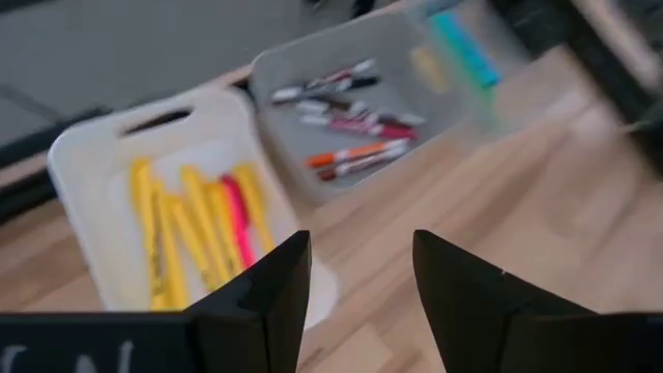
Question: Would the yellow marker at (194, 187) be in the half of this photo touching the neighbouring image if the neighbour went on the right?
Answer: No.

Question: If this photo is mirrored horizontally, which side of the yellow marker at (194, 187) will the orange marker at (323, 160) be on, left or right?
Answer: Left.

